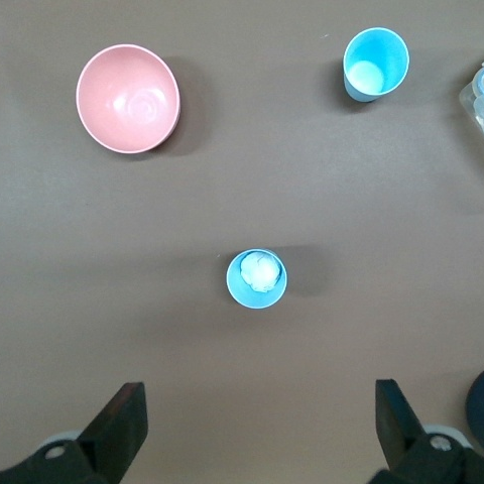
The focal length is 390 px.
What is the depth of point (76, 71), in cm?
54.4
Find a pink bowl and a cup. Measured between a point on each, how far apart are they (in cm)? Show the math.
Pink bowl: pixel (127, 88), depth ≈ 53.2 cm
Cup: pixel (376, 55), depth ≈ 51.1 cm
Difference in the image plane ≈ 33.9 cm
Depth difference = 53.2 − 51.1 = 2.1 cm
Distance = √(difference in the image plane² + depth difference²) = √(33.9² + 2.1²) = 34.0 cm
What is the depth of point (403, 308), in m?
0.575
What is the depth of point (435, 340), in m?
0.580
